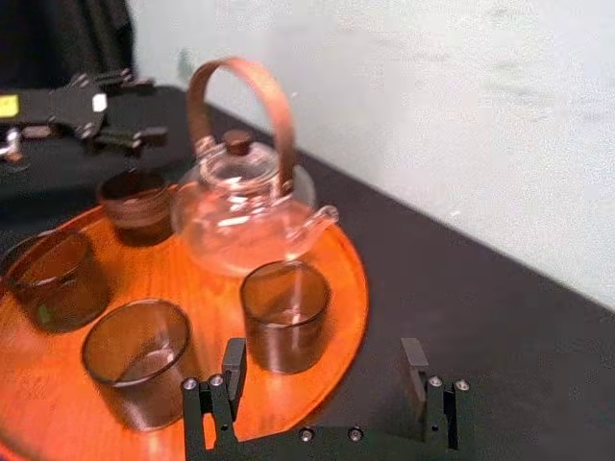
Prompt: For my depth test, please say which of the spot at pixel x=518, y=198 and the spot at pixel x=456, y=350 is the farther object.
Response: The spot at pixel x=518, y=198

Prompt: For my depth test, please say which of the spot at pixel x=542, y=63 and the spot at pixel x=106, y=188 is the farther object.
Response: The spot at pixel x=106, y=188

Prompt: For my depth test, please say which of the spot at pixel x=147, y=422 and the spot at pixel x=600, y=232 is the farther object.
Response: The spot at pixel x=600, y=232

Prompt: Please verify whether the lens is less than 31 centimetres from the spot at pixel x=401, y=109.
Response: No

Prompt: what is distance between the spot at pixel x=542, y=63 and the spot at pixel x=456, y=350
No need to be exact. Spell it out.
Response: Twenty-five centimetres

